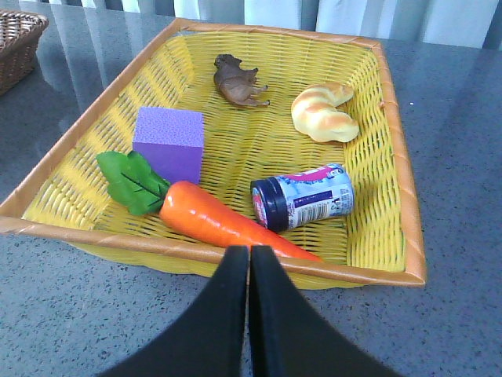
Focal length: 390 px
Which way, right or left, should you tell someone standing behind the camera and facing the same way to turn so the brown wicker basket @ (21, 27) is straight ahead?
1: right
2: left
2
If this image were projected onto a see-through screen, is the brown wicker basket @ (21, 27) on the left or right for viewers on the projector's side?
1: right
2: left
2
